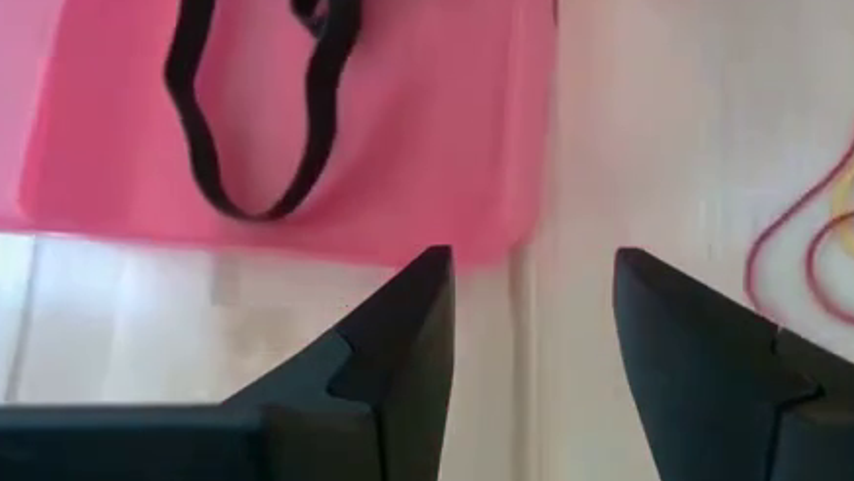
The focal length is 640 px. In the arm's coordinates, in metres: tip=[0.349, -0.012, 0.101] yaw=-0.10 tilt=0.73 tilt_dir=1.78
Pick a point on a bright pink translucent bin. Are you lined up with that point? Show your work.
Bright pink translucent bin: pixel (14, 120)
Spot straight below the gripper: (594, 323)
Offset right in the image ≈ -0.245 m
Offset up in the image ≈ 0.093 m
Image right, in the arm's axes = (cos(yaw), sin(yaw)) = (cos(-0.10), sin(-0.10)) = (0.995, -0.100)
Image up, in the arm's axes = (-sin(yaw), cos(yaw)) = (0.100, 0.995)
Move = offset right · image right + offset up · image up = -0.245 · (0.995, -0.100) + 0.093 · (0.100, 0.995) = (-0.234, 0.117) m
Goal = tip + move = (0.349, -0.012) + (-0.234, 0.117) = (0.115, 0.105) m
Distance to move = √((-0.234)² + 0.117²) = 0.262 m
Lined up (within 0.02 m)? 0.262 ≥ 0.02, so no
